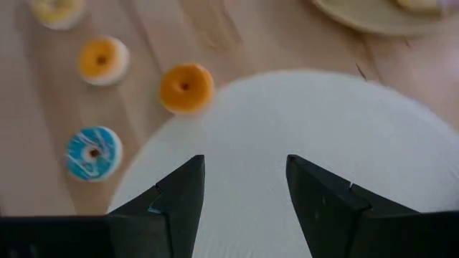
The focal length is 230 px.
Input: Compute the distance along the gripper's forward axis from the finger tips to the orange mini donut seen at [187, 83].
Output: 11.5 centimetres
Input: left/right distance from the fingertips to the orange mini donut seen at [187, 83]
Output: Left: 4.7 centimetres
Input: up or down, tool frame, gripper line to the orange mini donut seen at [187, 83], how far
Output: Up: 1.9 centimetres
